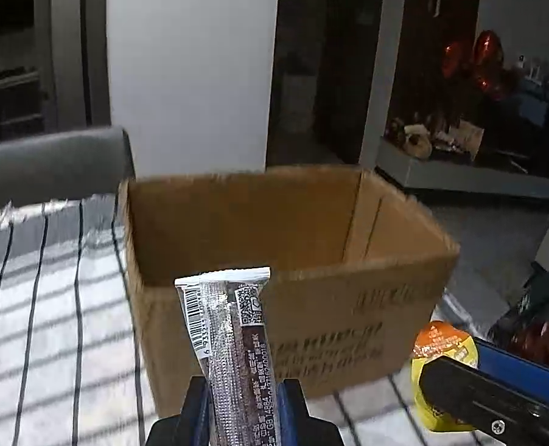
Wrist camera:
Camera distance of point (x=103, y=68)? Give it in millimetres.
1145
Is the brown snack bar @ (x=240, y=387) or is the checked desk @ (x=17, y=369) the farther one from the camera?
checked desk
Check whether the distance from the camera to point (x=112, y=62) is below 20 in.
No.
